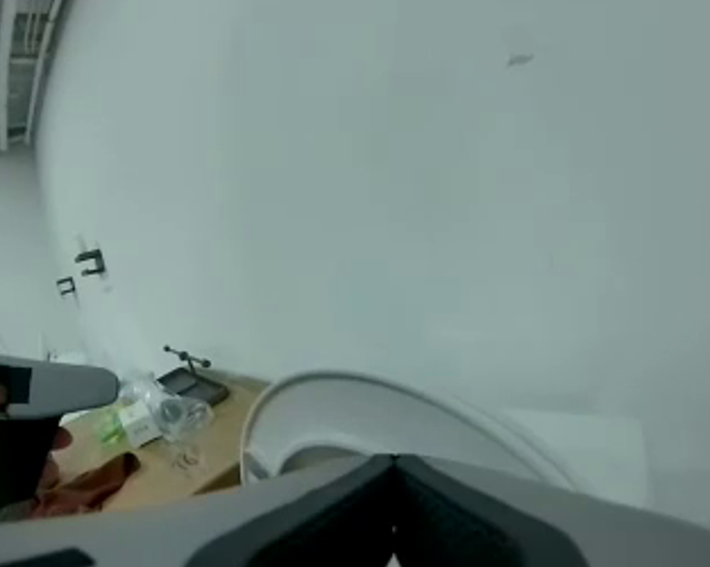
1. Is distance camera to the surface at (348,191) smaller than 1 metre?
yes
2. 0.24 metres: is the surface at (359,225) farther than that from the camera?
yes
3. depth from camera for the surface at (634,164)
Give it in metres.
0.247
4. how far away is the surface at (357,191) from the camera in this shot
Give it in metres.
0.442
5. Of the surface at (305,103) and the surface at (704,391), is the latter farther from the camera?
no
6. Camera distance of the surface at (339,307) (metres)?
0.513
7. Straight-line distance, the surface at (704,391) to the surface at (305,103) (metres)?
0.607
